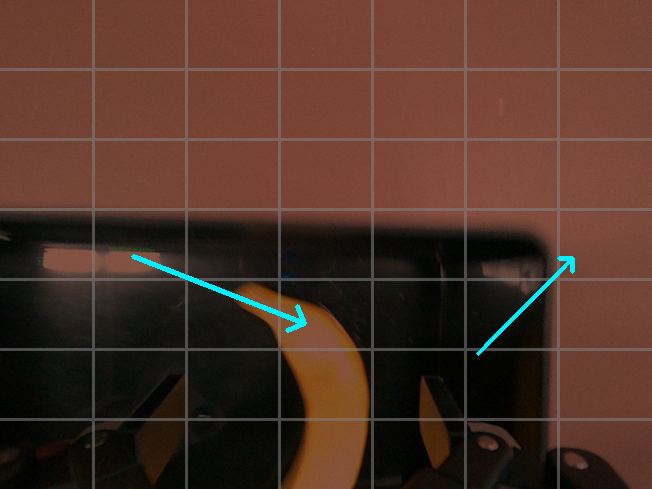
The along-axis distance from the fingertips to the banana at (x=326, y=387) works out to 5 cm.
